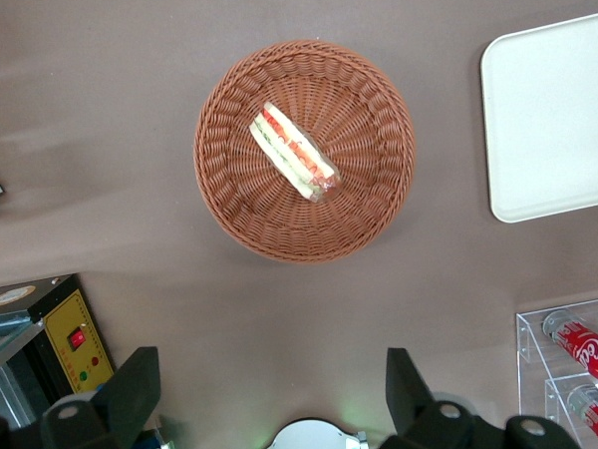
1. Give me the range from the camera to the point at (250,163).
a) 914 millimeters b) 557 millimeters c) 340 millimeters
b) 557 millimeters
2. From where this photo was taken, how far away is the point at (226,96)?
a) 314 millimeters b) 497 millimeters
b) 497 millimeters
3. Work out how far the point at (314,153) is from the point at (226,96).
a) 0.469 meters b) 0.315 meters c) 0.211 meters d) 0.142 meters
d) 0.142 meters
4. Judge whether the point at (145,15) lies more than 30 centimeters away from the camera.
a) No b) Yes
b) Yes
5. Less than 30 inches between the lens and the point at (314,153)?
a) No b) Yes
b) Yes
